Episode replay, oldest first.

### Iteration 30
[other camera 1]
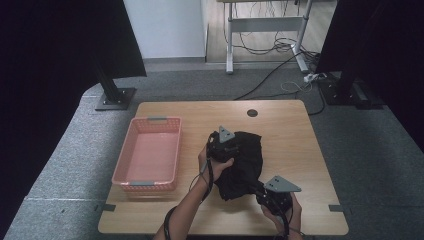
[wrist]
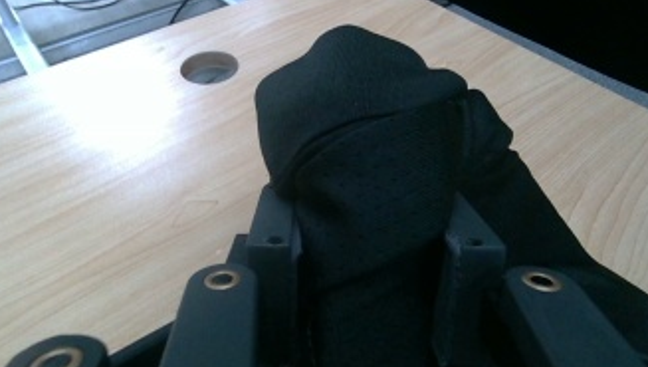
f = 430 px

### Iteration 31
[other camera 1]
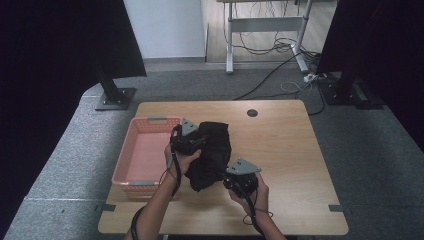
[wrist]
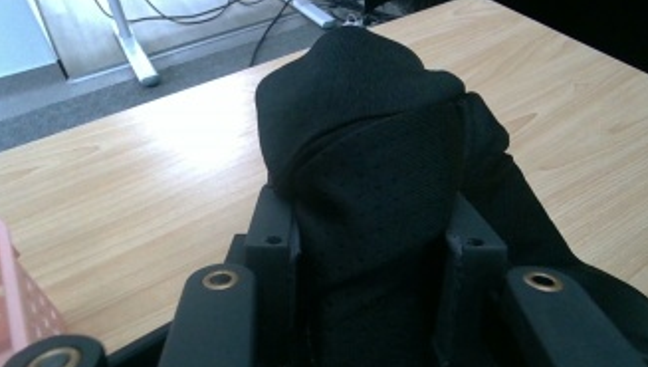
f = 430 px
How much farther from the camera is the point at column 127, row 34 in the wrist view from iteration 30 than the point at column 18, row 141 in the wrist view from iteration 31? 0.240 m.
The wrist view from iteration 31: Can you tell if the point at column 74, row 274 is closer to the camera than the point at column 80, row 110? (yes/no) Yes.
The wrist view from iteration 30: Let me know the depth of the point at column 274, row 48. 0.395 m.
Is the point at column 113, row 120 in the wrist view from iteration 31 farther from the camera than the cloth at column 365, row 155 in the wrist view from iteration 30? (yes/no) Yes.
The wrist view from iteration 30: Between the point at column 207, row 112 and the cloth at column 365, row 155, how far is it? 0.276 m.
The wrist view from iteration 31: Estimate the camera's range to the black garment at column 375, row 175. 0.081 m.
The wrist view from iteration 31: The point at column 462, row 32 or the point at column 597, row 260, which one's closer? The point at column 597, row 260.
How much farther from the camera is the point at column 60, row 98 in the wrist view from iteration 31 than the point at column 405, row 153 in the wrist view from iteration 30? 1.437 m.
